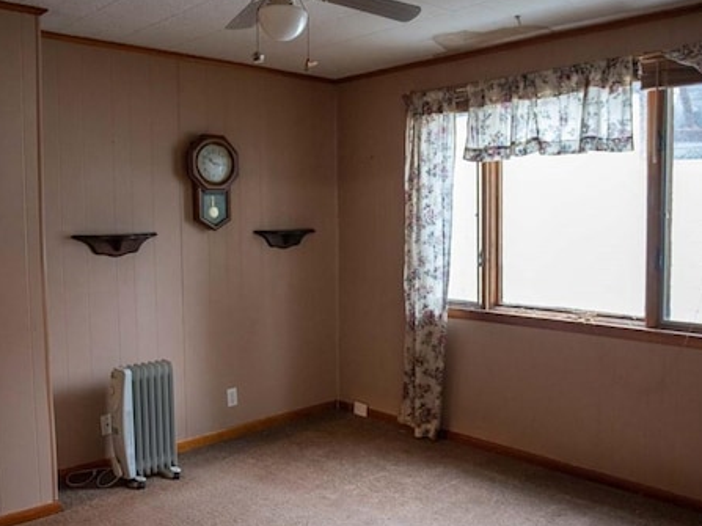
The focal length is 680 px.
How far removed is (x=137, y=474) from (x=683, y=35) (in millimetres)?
3548

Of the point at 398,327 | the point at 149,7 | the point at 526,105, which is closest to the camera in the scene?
the point at 149,7

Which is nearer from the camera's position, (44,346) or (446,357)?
(44,346)

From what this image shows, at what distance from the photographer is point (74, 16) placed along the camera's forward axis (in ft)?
10.8

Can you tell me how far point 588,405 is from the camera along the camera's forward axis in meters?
3.60

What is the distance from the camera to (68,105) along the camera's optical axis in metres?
3.70

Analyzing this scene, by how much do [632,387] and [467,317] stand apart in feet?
3.54

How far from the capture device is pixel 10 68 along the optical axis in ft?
10.3

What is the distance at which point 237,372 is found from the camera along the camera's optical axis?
447 cm

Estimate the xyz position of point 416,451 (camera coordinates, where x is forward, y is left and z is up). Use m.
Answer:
(4.11, -0.40, -1.14)

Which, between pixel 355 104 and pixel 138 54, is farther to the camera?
pixel 355 104

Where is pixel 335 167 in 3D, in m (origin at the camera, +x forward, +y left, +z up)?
(4.95, 0.11, 0.70)

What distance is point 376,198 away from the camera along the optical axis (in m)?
4.68

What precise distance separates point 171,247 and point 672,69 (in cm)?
288

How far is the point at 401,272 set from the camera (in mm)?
4550

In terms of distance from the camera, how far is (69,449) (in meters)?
3.76

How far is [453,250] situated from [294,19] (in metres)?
2.39

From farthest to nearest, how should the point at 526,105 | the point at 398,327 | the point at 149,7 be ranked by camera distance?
the point at 398,327 > the point at 526,105 > the point at 149,7

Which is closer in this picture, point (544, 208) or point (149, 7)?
point (149, 7)

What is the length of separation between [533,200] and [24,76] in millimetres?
2703

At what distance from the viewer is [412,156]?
4.27m

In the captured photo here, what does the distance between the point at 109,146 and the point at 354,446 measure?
2.28 m

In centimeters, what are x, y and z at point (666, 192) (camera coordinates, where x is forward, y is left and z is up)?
(331, -156, 35)
